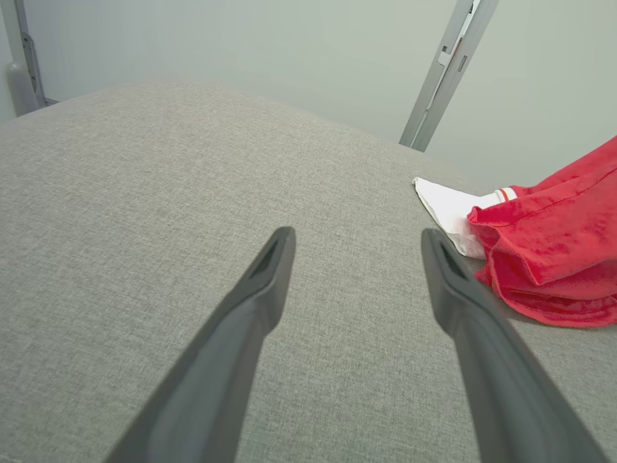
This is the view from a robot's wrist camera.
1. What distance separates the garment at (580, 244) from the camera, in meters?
0.215 meters
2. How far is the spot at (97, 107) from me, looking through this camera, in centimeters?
35.9 centimeters
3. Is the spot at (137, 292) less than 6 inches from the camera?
no
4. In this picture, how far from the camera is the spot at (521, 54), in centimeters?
62.1 centimeters
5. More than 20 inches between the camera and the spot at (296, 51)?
yes
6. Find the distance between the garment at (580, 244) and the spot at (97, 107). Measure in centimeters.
48.5 centimeters
